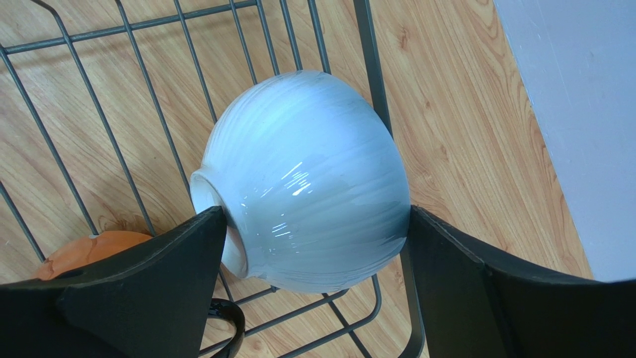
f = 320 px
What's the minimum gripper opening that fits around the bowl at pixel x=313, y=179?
Maybe 75 millimeters.
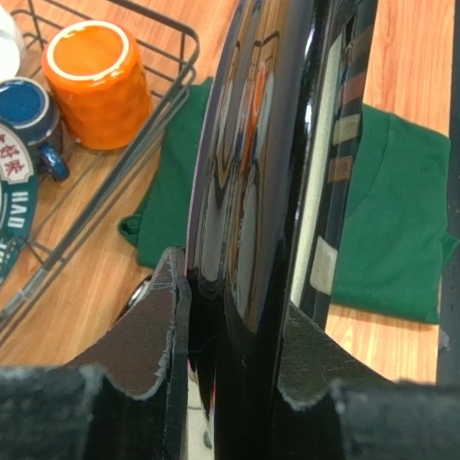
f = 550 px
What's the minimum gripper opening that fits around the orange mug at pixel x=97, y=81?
Maybe 80 millimeters.
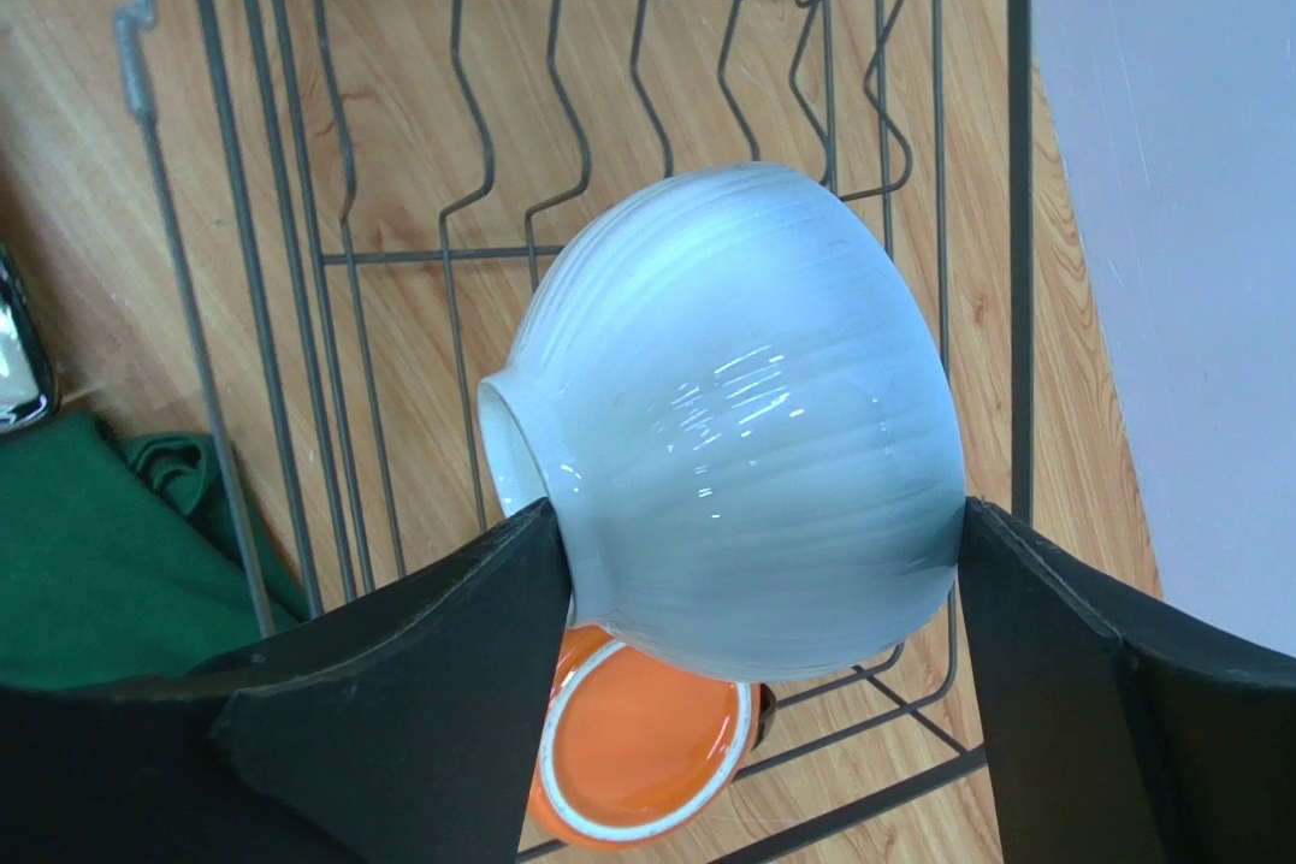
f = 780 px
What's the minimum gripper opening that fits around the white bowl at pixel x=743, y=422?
Maybe 72 millimeters.
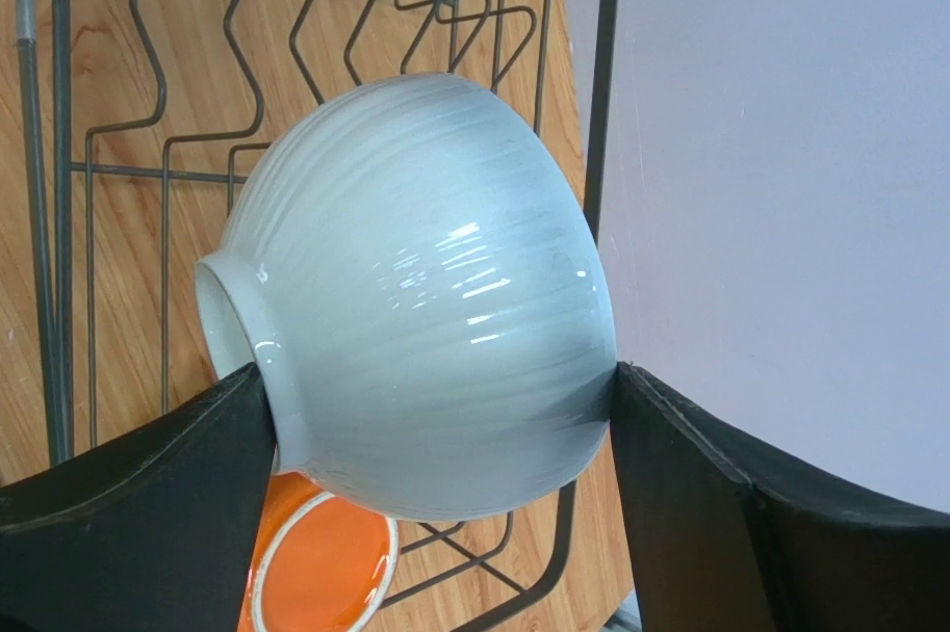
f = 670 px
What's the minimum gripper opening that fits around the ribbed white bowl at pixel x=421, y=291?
Maybe 72 millimeters.
